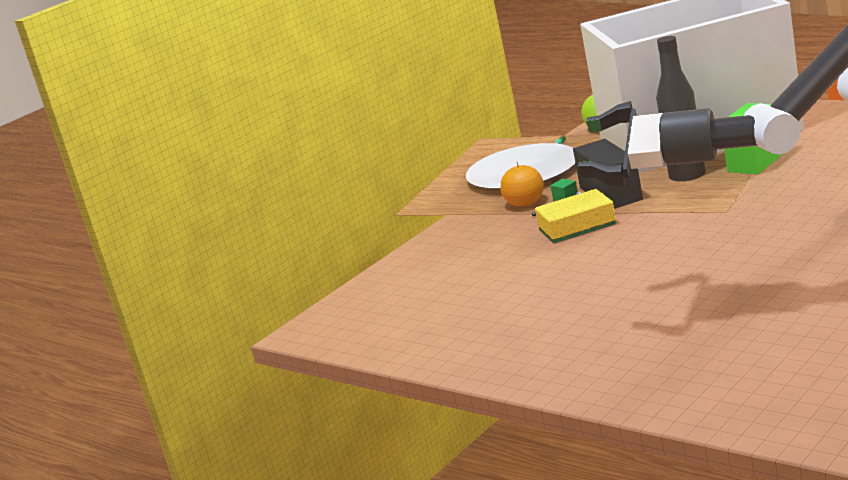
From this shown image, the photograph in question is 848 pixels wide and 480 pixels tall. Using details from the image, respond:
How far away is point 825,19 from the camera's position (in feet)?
16.54

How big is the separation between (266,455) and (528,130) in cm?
244.6

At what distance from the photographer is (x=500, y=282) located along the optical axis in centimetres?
195.5

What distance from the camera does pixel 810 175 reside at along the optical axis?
2.06 metres

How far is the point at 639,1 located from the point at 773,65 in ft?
12.25

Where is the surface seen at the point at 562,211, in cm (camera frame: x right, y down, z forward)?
(21.3, -4.4, 204.6)

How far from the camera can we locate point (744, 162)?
6.948 ft

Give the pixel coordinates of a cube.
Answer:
[563, 189]

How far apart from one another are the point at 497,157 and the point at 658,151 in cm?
75.0

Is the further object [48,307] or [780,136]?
[48,307]

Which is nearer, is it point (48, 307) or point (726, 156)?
point (726, 156)

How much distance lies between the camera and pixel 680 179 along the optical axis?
7.064 ft

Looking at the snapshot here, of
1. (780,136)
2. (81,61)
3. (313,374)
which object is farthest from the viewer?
(81,61)

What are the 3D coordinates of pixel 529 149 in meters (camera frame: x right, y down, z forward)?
(0.191, -0.164, 2.413)

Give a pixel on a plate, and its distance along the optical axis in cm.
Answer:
(531, 154), 239.9 cm

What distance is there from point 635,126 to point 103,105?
0.83 meters

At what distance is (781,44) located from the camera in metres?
2.19

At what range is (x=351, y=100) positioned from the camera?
2.46 m

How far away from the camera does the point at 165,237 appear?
7.105 ft
